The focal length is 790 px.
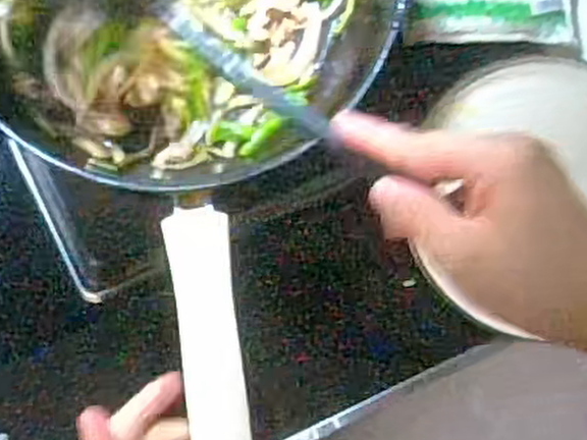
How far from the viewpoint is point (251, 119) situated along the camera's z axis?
48.5cm

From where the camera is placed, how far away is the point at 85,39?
472 mm

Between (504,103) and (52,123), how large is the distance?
1.017 feet

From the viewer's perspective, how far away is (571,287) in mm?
328

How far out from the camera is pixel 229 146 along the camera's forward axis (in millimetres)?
482

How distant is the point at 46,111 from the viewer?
1.533ft

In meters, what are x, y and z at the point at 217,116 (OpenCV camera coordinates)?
(-0.048, -0.062, 0.489)

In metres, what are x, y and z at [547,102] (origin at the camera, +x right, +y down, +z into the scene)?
(0.175, -0.080, 0.587)

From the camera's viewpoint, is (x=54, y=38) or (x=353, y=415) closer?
(x=54, y=38)

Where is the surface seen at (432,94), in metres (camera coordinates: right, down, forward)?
(0.094, -0.086, 0.574)

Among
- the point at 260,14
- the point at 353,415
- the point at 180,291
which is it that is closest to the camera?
the point at 180,291

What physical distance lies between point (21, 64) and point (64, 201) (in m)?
0.101

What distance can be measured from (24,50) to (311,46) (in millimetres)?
173

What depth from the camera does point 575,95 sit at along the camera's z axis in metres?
0.588

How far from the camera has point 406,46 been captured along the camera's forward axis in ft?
1.865

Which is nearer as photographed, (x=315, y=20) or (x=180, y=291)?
(x=180, y=291)

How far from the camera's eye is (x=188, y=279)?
432 mm

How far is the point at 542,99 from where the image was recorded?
585 mm

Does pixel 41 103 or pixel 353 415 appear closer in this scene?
pixel 41 103

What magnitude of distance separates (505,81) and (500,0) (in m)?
0.054

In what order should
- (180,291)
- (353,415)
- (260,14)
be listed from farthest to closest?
(353,415) > (260,14) > (180,291)

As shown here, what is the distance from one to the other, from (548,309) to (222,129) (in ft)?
0.755

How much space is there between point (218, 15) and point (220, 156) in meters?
0.085
